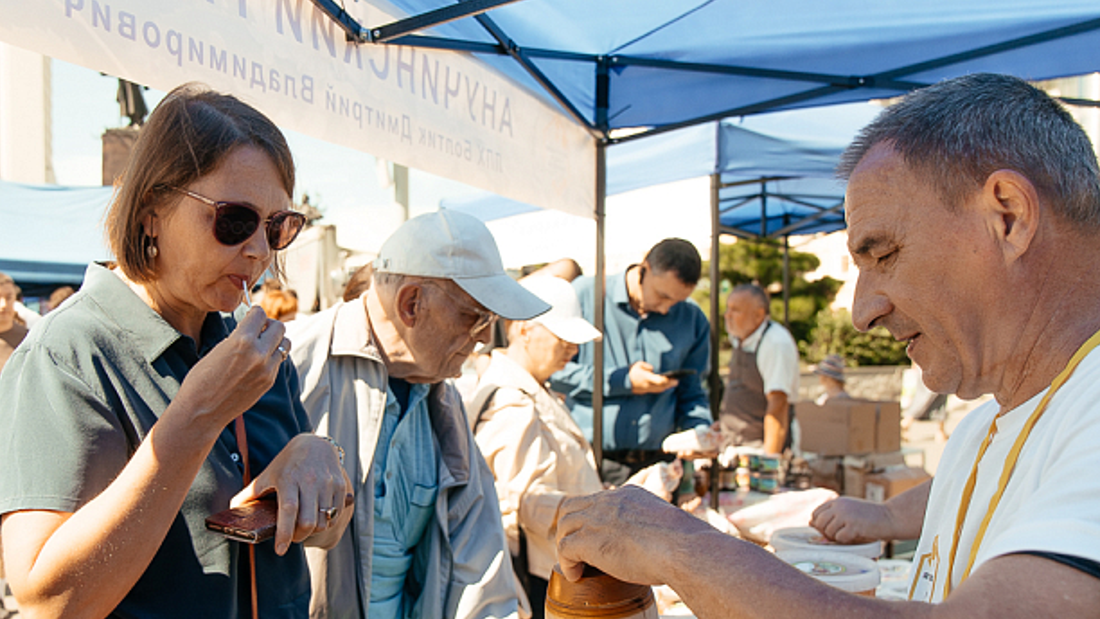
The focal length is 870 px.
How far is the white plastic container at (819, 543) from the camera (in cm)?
249.0
